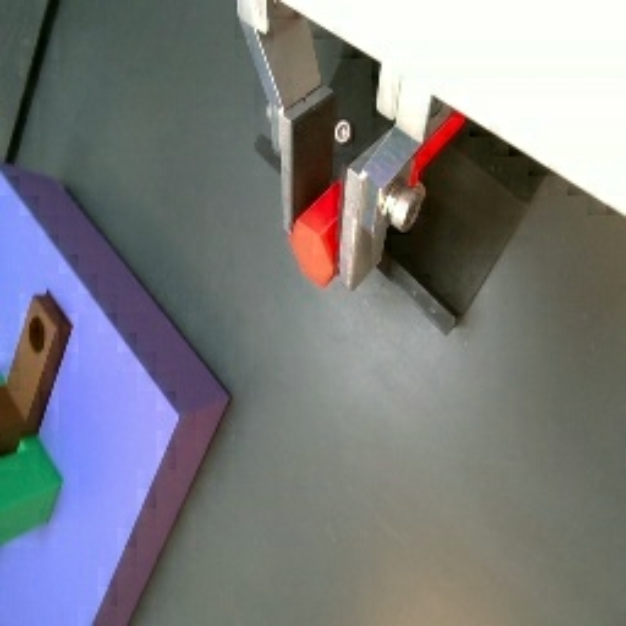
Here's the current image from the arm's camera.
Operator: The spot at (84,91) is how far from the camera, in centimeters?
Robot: ~32.7 centimeters
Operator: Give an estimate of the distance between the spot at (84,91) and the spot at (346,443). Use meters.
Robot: ~0.310 meters
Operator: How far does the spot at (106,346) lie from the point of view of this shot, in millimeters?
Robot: ~244 millimeters
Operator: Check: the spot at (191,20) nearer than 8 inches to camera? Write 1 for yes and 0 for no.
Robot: 0
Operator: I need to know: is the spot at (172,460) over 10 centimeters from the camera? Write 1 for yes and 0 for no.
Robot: 1
